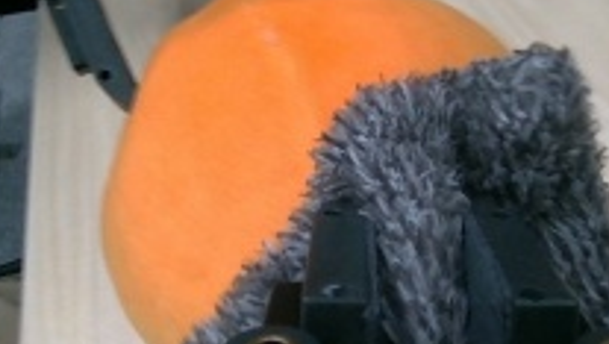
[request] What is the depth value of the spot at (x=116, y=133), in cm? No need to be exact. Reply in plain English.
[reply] The distance between the lens and the spot at (x=116, y=133) is 29 cm.
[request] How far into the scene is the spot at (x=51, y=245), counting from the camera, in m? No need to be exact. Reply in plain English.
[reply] Relative to the camera, the spot at (x=51, y=245) sits at a depth of 0.25 m.
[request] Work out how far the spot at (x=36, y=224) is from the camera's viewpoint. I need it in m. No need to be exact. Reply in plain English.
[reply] In camera coordinates, the spot at (x=36, y=224) has a depth of 0.26 m.
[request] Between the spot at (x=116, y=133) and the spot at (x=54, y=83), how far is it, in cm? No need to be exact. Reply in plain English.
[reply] Measured in 3D, the distance from the spot at (x=54, y=83) to the spot at (x=116, y=133) is 6 cm.
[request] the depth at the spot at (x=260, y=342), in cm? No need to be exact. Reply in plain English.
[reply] The camera sees the spot at (x=260, y=342) at a depth of 7 cm.
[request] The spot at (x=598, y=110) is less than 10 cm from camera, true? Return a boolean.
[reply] false
